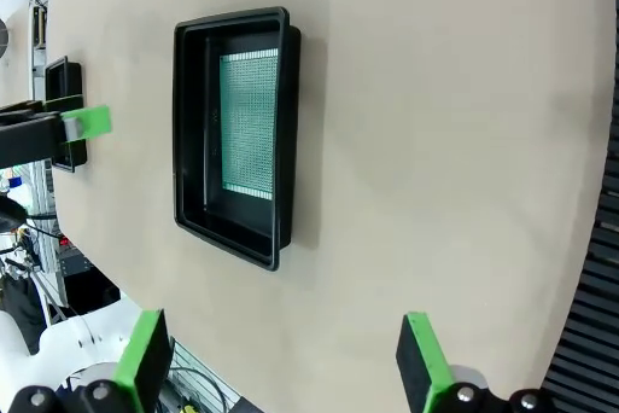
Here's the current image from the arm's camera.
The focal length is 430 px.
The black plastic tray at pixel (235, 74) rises 3.1 centimetres from the tabletop.
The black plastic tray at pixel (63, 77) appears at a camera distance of 67.7 centimetres.
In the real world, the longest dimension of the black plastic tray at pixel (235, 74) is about 19.1 centimetres.
